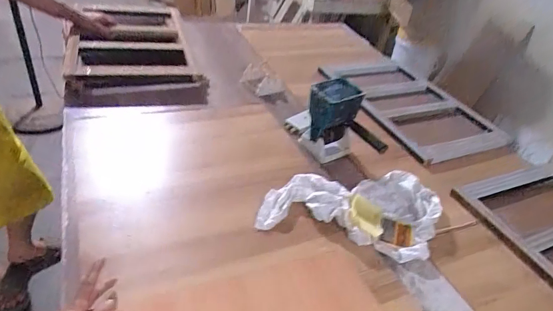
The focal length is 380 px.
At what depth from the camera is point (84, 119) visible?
99.4cm

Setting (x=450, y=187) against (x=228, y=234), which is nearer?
(x=228, y=234)

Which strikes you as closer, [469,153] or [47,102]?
[469,153]

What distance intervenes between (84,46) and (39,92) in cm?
123.0

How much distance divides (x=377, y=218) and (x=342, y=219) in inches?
3.38

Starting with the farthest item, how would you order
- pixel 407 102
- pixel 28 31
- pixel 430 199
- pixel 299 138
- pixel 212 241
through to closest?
pixel 28 31
pixel 407 102
pixel 299 138
pixel 430 199
pixel 212 241

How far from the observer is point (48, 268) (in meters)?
1.533

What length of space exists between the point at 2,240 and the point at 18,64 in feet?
4.332

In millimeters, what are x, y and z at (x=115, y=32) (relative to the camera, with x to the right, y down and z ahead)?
(-538, -411, 1267)

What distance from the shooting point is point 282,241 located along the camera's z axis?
2.483ft

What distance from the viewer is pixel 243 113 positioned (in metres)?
1.101

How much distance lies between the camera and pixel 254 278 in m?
0.685

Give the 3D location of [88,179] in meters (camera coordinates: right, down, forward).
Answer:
(-0.501, 0.063, 1.011)

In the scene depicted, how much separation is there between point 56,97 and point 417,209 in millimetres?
2088

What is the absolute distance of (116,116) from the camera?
3.348 ft

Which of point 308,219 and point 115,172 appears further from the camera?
point 115,172

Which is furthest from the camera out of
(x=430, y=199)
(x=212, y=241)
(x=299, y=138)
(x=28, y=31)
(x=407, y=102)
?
(x=28, y=31)

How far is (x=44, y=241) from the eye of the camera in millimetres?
1520

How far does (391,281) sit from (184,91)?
0.774 m

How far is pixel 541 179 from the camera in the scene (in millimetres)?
957

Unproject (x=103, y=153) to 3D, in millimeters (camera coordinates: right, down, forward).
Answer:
(-470, -6, 1029)

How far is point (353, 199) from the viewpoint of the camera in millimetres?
815

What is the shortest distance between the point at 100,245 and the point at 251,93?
651 millimetres
